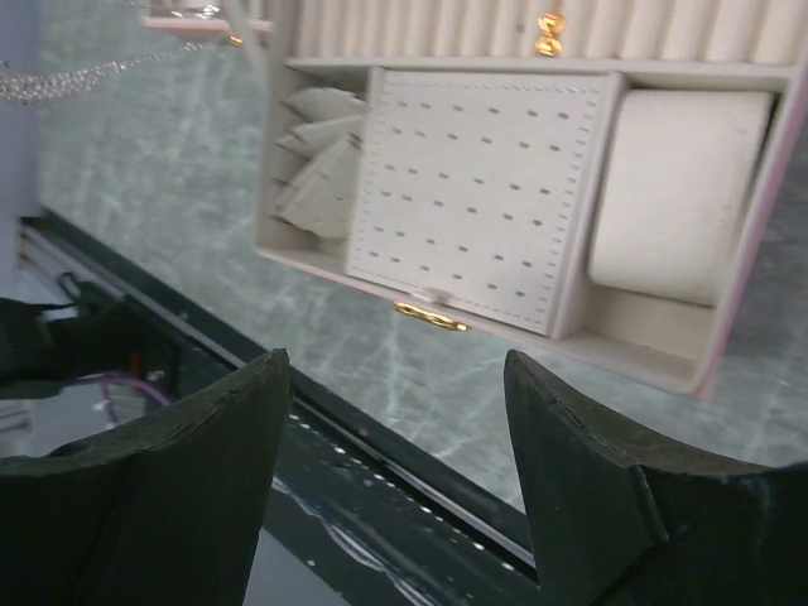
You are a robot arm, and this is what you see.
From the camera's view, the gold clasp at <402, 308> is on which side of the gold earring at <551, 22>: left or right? left
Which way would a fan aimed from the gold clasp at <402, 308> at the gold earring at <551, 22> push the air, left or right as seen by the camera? right
